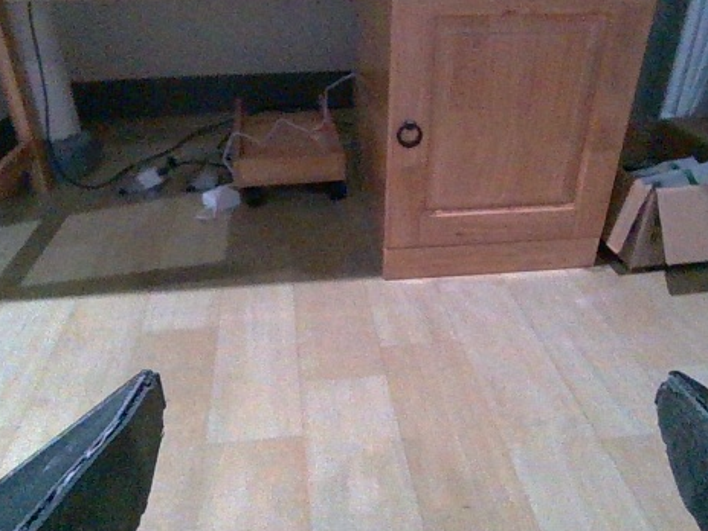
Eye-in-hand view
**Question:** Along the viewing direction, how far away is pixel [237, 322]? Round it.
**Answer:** approx. 102 centimeters

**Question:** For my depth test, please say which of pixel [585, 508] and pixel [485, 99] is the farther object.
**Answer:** pixel [485, 99]

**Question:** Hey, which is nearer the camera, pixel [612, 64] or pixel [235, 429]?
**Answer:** pixel [235, 429]

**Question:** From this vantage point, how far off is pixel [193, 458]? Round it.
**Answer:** approx. 78 centimeters

